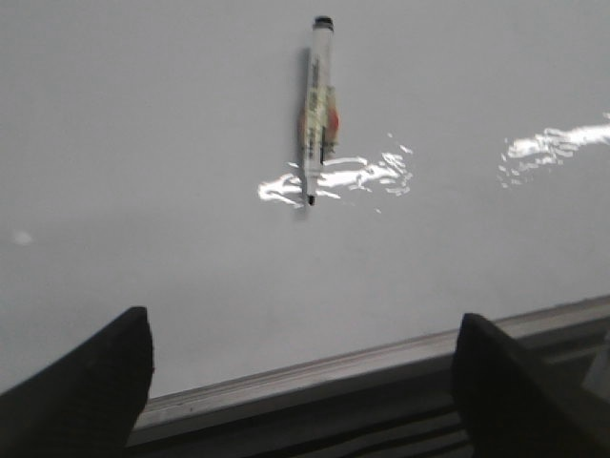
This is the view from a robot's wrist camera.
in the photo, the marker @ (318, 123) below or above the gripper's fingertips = Above.
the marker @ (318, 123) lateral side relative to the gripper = Right.
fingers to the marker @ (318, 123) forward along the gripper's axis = 24 cm.
